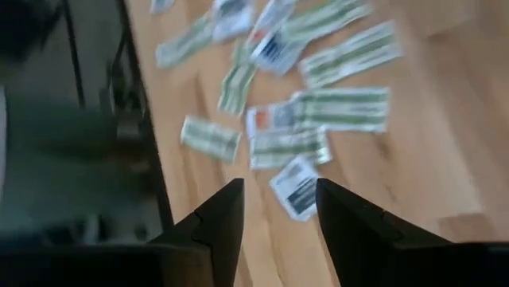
Suppose the gripper picks items starting from the bottom of the frame and working up. Which of the green-and-white strip located at (215, 139) or the green strip located at (382, 42) does it pick first?

The green-and-white strip.

Using pixel coordinates with the origin at the top-left corner, does the green strip located at (382, 42) have a larger x value than the green-and-white strip located at (215, 139)?

Yes.

Drag the green strip located at (382, 42) horizontally toward the nearest side edge of the frame. Which of its sides is at the front, left or right?

Right.

